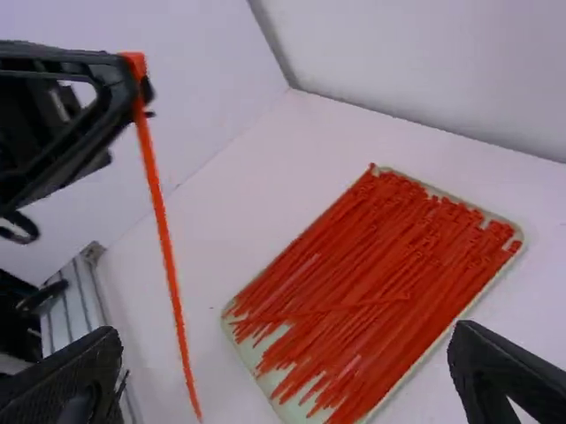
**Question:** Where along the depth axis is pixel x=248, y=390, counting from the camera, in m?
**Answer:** Close to 0.455 metres.

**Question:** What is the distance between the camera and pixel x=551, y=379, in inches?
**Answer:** Close to 2.4 inches.

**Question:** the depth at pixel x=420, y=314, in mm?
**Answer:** About 413 millimetres from the camera.

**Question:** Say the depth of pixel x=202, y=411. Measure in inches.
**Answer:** I'd estimate 18.2 inches.

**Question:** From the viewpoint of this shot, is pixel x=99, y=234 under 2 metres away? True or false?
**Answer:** true

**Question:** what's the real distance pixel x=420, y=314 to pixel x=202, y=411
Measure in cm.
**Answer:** Around 31.3 centimetres.

